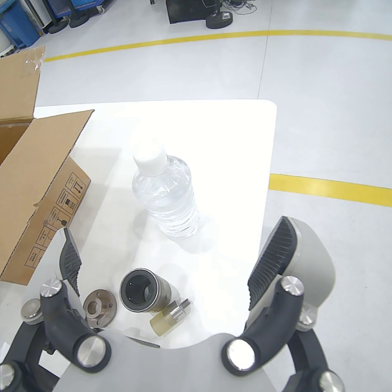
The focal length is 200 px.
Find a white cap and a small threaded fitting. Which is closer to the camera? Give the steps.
White cap: pixel (150, 158), depth ≈ 17.3 cm
Small threaded fitting: pixel (171, 314), depth ≈ 25.7 cm
Depths: 17.3 < 25.7
Closer to the camera: white cap
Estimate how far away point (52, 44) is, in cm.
257.2
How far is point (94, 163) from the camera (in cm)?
45.1
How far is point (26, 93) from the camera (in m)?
0.310
